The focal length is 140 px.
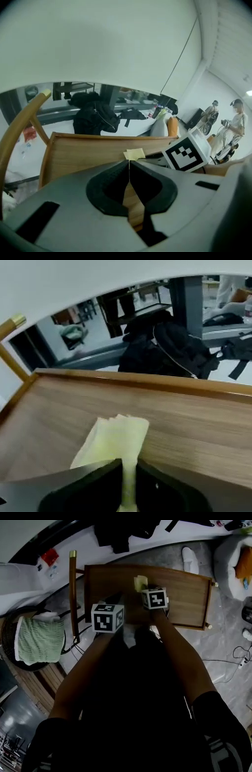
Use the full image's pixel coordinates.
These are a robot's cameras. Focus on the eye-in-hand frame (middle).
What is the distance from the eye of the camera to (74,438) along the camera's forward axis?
0.460 feet

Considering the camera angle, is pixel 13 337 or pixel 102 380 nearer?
pixel 102 380

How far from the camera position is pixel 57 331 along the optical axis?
3.416 feet

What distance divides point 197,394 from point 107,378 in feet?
0.355

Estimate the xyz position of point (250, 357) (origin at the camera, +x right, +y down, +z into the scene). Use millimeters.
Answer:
(570, -139, 488)

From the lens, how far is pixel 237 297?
89.2cm

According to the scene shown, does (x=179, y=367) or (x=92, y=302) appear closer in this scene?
(x=179, y=367)

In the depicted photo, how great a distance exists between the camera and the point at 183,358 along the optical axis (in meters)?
0.523

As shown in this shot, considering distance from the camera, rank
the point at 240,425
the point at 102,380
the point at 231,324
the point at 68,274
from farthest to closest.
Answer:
the point at 231,324, the point at 68,274, the point at 102,380, the point at 240,425

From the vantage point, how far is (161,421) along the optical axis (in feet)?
0.403

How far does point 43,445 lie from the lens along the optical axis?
0.478 feet

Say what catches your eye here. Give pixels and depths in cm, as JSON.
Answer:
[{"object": "shelf", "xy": [248, 427], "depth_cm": 8.9}, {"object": "cloth", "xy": [111, 439], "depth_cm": 11.9}]

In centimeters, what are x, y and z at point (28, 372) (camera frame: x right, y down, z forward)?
(-57.7, -8.9, 70.6)

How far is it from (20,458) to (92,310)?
4.970 metres

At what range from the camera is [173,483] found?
61 mm

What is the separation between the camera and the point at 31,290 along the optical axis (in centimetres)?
41.2

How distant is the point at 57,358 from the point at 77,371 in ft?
2.894

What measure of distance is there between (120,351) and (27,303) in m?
0.500
